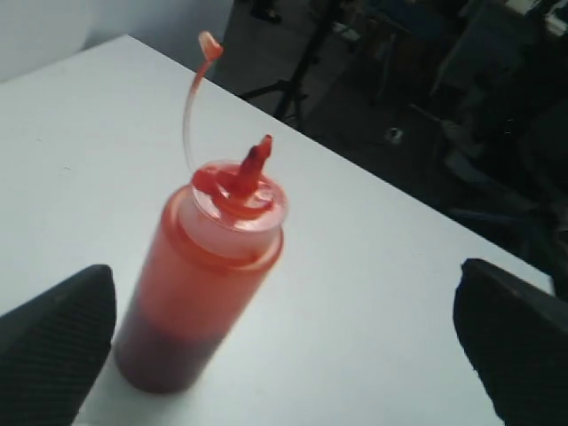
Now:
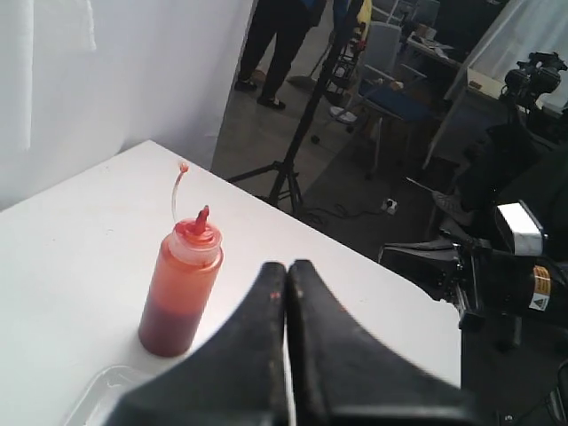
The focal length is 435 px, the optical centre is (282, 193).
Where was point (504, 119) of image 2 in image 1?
[529, 40]
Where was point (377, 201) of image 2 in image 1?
[381, 129]
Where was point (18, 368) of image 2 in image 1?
out of view
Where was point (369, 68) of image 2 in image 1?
out of view
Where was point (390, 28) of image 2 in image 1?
out of view
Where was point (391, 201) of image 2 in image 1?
[396, 131]
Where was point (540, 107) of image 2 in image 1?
out of view
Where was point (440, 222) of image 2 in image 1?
[444, 154]
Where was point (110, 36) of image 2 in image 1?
out of view
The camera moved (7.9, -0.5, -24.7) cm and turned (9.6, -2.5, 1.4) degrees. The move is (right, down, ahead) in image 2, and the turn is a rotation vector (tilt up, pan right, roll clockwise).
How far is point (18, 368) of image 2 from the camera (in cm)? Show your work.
Match in image 1: out of view, so can't triangulate
Depth ≈ 47.1 cm
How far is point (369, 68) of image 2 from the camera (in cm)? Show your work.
Match in image 1: out of view, so can't triangulate
Depth ≈ 289.4 cm
